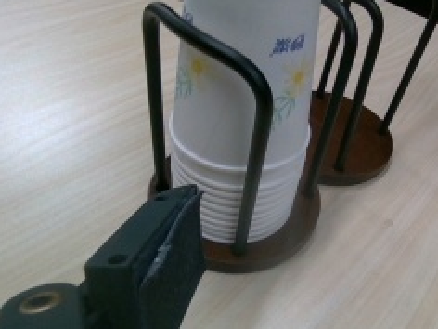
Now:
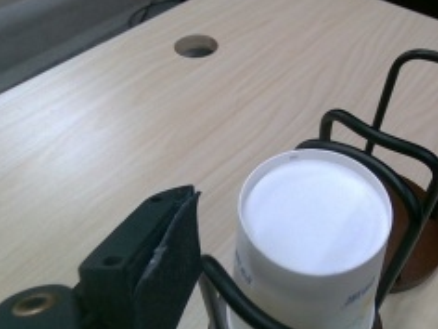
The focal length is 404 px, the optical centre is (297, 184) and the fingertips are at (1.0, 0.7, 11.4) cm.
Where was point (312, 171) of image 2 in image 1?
out of view
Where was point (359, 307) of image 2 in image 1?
[290, 75]
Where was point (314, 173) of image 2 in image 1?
out of view
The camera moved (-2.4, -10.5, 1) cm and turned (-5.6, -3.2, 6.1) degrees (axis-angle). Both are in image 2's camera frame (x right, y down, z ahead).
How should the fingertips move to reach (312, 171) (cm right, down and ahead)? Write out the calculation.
In image 1: out of view, so can't triangulate
Depth by eye ≈ 16.4 cm
Right of the camera = (x − centre x) × depth ÷ focal length = (312 − 297) × 16.4 ÷ 404 = 0.6 cm
Down from the camera = (y − centre y) × depth ÷ focal length = (171 − 184) × 16.4 ÷ 404 = -0.5 cm
Offset = (right, down, depth) − fingertips = (0.6, -0.5, 16.4) − (1.0, 0.7, 11.4) = (-0.4, -1.2, 5.0) cm
Between the fingers? no
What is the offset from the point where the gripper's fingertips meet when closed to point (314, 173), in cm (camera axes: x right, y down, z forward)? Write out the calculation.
In image 1: out of view, so can't triangulate
Depth by eye ≈ 16.4 cm
Right of the camera = (x − centre x) × depth ÷ focal length = (314 − 297) × 16.4 ÷ 404 = 0.7 cm
Down from the camera = (y − centre y) × depth ÷ focal length = (173 − 184) × 16.4 ÷ 404 = -0.4 cm
Offset = (right, down, depth) − fingertips = (0.7, -0.4, 16.4) − (1.0, 0.7, 11.4) = (-0.3, -1.1, 5.0) cm
Between the fingers? no
